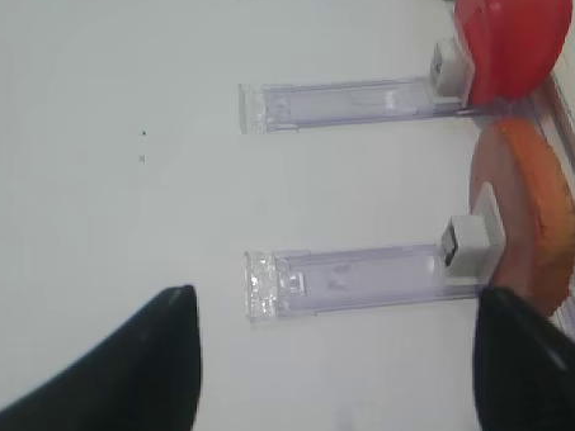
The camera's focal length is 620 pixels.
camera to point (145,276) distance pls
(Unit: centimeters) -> ~35.0 cm.
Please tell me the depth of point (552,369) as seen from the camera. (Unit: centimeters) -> ~8.6 cm.
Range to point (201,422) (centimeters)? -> ~31.0 cm.
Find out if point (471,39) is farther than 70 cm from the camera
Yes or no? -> No.
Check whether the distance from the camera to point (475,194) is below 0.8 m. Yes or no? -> Yes.
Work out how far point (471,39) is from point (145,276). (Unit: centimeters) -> ~23.2 cm.
